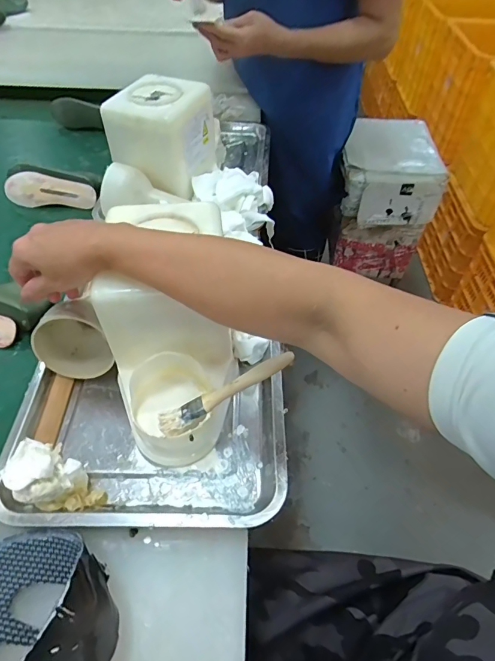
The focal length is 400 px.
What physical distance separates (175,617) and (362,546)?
904mm

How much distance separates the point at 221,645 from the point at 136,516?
0.424ft

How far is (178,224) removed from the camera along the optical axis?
1.412ft

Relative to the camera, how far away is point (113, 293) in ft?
1.22

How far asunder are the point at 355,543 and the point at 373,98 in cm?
247.8

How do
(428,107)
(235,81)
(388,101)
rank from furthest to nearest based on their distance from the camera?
(388,101) > (428,107) > (235,81)

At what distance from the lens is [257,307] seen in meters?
0.32

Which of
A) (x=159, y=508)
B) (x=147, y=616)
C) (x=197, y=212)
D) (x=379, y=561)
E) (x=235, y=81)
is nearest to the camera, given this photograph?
(x=147, y=616)

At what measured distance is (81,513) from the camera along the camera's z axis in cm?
38.0

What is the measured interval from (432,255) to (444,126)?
1.616ft

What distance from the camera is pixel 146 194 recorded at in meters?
0.64

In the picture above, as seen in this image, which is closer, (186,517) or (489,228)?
(186,517)

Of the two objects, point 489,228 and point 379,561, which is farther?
point 489,228

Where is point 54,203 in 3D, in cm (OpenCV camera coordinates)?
(-37.4, -24.7, 77.9)

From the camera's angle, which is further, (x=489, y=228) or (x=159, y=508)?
(x=489, y=228)

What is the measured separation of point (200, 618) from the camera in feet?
1.16

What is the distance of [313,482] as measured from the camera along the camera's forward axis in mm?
1196

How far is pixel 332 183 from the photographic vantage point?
1112mm

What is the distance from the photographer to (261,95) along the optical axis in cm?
93.2

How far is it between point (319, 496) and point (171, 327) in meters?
0.94

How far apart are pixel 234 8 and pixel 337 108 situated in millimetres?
310

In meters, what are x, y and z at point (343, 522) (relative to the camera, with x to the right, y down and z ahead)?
(0.270, 0.539, 1.126)

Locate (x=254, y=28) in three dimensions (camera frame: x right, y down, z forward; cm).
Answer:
(1.4, -54.8, 72.8)
